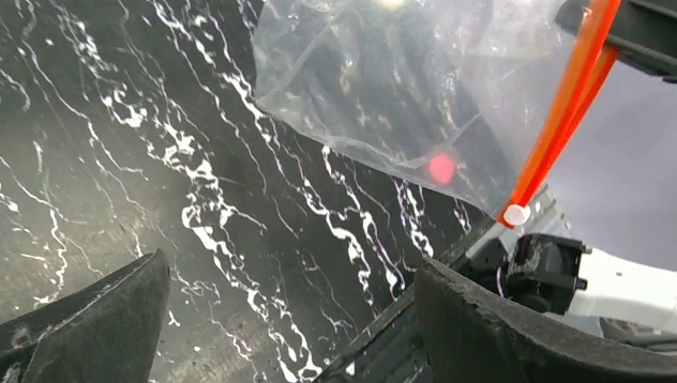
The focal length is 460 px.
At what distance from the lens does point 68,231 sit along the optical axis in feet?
1.215

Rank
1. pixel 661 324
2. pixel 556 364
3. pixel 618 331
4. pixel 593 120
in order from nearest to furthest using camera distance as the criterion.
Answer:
pixel 556 364 < pixel 661 324 < pixel 593 120 < pixel 618 331

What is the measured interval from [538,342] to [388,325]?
1.578 ft

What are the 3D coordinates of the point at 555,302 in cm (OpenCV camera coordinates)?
(23.7, 12.2, 52.7)

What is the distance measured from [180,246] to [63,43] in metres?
0.222

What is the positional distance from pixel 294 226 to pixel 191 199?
0.386 ft

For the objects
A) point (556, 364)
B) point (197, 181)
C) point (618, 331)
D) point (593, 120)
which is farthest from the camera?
point (618, 331)

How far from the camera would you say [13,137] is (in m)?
0.366

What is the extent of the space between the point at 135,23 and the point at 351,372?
43.5 centimetres

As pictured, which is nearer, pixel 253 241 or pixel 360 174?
pixel 253 241

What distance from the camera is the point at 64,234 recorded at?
1.207ft

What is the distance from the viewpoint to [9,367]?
63mm

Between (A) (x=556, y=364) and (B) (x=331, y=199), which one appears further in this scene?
(B) (x=331, y=199)

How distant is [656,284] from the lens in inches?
19.64

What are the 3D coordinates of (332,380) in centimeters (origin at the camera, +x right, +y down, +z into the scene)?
(-0.7, 19.7, 47.8)

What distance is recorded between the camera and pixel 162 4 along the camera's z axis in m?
0.492

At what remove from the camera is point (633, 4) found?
0.272 meters

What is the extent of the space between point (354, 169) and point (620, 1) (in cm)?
35.3

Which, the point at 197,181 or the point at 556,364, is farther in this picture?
the point at 197,181

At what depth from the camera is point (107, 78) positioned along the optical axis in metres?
0.431

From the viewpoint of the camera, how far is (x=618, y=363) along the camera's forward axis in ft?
0.218

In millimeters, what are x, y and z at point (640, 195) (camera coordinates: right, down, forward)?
(449, 6, 731)

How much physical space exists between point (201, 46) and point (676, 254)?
743 mm
